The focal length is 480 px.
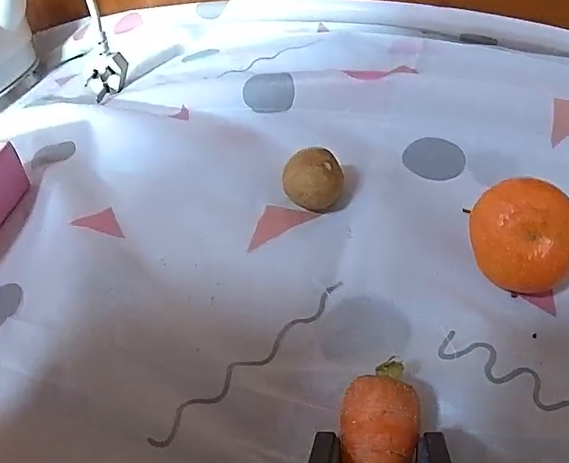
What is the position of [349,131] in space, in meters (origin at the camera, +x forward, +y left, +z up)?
(0.243, -0.032, 0.052)

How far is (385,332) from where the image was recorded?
15.0 cm

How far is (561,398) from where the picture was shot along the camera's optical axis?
0.396ft

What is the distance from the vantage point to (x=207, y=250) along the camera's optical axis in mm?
189

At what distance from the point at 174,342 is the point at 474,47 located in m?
0.294

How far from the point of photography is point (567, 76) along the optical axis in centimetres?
28.2

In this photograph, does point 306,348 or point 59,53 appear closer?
point 306,348

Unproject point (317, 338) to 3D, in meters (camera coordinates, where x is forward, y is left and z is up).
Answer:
(0.151, -0.011, -0.034)

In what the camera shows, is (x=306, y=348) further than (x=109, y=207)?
No

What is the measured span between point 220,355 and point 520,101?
0.189 m

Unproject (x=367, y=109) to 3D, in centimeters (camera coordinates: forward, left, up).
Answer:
(24.6, -4.2, 6.5)

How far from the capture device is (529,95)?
0.215m

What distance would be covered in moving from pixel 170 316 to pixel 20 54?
1.304 feet

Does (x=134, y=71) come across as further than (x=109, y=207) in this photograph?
Yes

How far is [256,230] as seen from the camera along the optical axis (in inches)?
7.70

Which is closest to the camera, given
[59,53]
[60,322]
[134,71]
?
[60,322]

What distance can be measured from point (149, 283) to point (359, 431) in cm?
10.4

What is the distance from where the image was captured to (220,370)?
0.145m

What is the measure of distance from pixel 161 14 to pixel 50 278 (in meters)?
0.301

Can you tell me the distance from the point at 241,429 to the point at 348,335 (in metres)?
0.046

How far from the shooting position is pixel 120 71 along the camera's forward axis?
33.9 cm

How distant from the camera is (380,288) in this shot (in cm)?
16.5

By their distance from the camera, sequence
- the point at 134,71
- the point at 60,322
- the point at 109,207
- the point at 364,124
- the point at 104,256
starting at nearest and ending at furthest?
the point at 60,322 → the point at 104,256 → the point at 109,207 → the point at 364,124 → the point at 134,71
